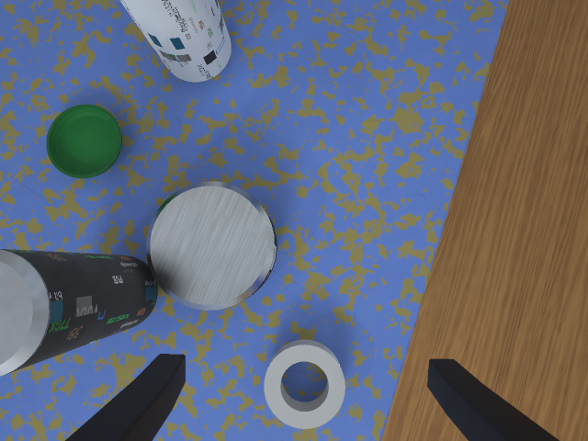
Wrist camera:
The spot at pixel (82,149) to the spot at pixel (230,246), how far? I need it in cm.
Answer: 14.4 centimeters.
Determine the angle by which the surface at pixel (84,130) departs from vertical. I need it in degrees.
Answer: 90°.
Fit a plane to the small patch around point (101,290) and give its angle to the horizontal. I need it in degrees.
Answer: 90°.
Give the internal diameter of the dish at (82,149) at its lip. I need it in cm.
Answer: 5.1 centimeters.
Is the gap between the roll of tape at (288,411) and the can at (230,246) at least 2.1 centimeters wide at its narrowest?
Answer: Yes.
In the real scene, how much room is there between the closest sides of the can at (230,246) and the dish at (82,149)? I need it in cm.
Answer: 5.6 centimeters.
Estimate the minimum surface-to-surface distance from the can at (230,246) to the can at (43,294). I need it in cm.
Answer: 0.8 centimeters.
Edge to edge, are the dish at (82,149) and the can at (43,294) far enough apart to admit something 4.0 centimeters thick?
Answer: Yes.
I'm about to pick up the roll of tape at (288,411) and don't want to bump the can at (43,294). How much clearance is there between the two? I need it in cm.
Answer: 9.1 centimeters.
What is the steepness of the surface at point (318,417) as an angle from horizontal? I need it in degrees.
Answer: 0°.
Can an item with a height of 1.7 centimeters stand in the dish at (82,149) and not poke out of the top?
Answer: No.
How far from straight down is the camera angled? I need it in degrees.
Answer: 6°.
